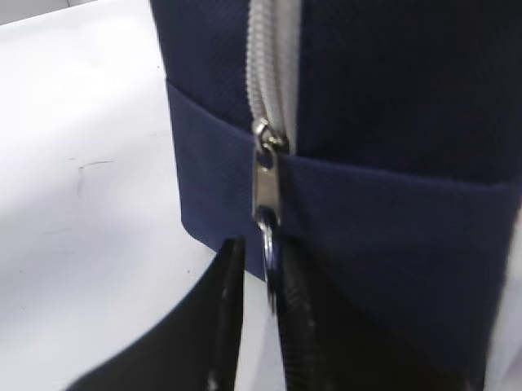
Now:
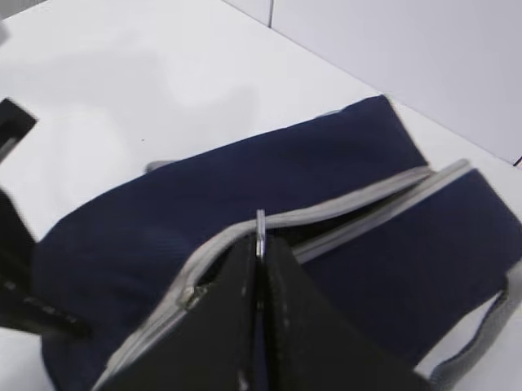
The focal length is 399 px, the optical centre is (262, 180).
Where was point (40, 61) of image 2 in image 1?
[64, 33]
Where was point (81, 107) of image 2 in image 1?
[101, 53]
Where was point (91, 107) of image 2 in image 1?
[113, 52]
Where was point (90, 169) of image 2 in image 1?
[104, 88]
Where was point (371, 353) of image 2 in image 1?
on the gripper
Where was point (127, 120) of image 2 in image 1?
[152, 55]
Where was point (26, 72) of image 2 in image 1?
[48, 39]
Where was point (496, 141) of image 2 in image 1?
out of view
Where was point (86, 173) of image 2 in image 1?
[100, 91]
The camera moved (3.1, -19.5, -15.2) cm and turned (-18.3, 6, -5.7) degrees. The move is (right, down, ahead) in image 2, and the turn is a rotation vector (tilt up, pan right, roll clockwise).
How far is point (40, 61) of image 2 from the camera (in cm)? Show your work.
Match in image 1: (64, 33)
Lens distortion: small
Corrected for the turn = (64, 33) rotated by (18.3, -6, 5.7) degrees = (-15, -185)
Shift in y = -185 - 61 = -246 px
Pixels from centre = -185 - 180 = -365 px
Depth = (focal length * move down - pixels from centre * move ahead) / shift = (399 * (-19.5) - (-365) * (-15.2)) / (-246) = (-7780.5 - 5548) / (-246) = -13328.5 / (-246) = 54.2 cm
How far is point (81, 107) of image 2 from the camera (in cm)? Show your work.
Match in image 1: (101, 53)
Lens distortion: small
Corrected for the turn = (101, 53) rotated by (18.3, -6, 5.7) degrees = (37, -146)
Shift in y = -146 - 107 = -253 px
Pixels from centre = -146 - 180 = -326 px
Depth = (focal length * move down - pixels from centre * move ahead) / shift = (399 * (-19.5) - (-326) * (-15.2)) / (-253) = (-7780.5 - 4955.2) / (-253) = -12735.7 / (-253) = 50.3 cm
